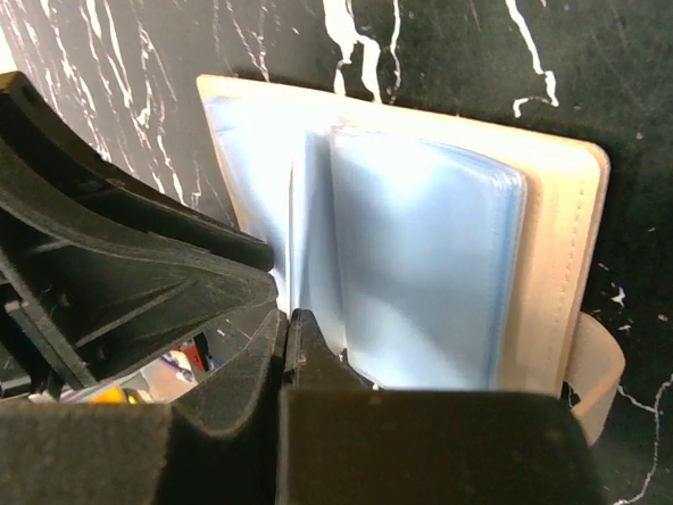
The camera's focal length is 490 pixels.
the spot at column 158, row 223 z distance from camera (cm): 19.4
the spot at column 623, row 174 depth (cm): 9.8
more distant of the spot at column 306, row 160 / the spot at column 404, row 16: spot at column 306, row 160
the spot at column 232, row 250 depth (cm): 20.7
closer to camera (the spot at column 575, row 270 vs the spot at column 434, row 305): spot at column 575, row 270
